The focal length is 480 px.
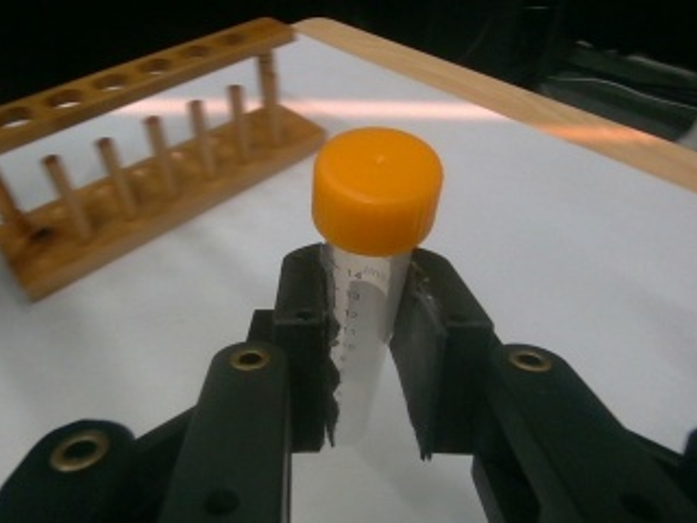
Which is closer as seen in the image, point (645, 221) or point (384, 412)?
point (384, 412)

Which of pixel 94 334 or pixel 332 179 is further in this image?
pixel 94 334

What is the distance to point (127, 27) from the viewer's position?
3.680 ft

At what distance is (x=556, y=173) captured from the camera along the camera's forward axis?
0.365 meters

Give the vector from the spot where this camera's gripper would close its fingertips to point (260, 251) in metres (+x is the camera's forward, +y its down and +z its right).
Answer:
(0.189, -0.013, -0.058)

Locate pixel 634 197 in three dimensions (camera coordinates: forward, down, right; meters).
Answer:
(0.348, -0.045, 0.202)

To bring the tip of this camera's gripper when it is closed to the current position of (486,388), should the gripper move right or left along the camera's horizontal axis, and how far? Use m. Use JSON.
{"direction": "right", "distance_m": 0.020}

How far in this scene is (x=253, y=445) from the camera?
0.053 meters

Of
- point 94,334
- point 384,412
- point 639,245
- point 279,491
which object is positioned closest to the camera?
point 279,491

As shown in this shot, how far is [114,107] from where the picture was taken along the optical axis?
0.271 meters

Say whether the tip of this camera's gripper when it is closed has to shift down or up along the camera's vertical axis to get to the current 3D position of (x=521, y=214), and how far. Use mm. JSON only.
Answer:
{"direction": "up", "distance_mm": 38}

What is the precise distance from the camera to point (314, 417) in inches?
3.08

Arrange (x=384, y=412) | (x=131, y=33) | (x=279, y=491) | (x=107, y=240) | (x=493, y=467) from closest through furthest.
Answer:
(x=279, y=491)
(x=493, y=467)
(x=384, y=412)
(x=107, y=240)
(x=131, y=33)

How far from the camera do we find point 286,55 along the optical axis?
1.669 feet

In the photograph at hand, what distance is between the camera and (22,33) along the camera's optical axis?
0.969 meters

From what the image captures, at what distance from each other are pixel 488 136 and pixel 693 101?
1.768 meters

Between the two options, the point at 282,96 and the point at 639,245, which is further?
the point at 282,96

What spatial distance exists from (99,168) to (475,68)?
4.688ft

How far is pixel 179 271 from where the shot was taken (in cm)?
28.8

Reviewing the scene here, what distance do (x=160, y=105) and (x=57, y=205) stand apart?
163 millimetres

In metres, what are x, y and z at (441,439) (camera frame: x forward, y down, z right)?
(0.080, 0.030, 0.015)

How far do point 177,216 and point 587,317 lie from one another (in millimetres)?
257

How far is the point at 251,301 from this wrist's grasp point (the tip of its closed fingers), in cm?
17.1

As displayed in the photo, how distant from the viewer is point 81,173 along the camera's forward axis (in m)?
0.353

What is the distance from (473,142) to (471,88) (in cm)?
14.1

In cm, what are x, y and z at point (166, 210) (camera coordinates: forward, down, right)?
(30.5, -3.4, -12.0)

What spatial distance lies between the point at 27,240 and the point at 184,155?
0.122m
